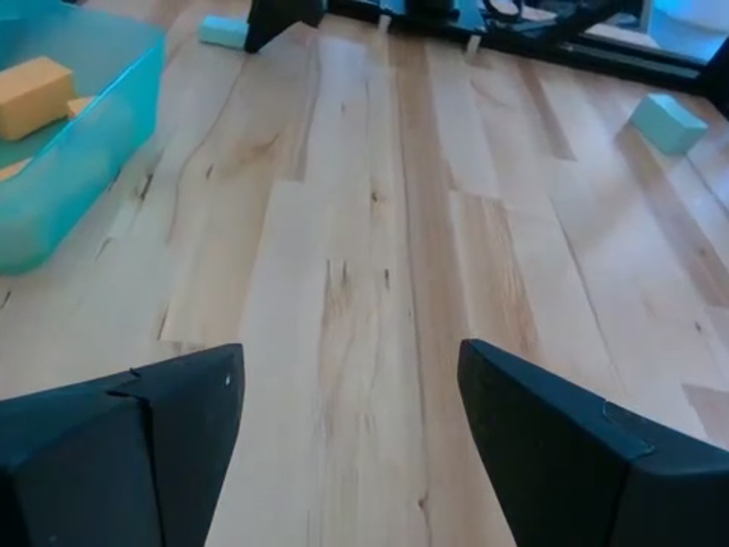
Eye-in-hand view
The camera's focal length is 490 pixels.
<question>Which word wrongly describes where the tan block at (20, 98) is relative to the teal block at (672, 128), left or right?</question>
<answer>right</answer>
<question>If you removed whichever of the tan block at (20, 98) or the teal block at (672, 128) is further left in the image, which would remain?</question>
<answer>the teal block</answer>
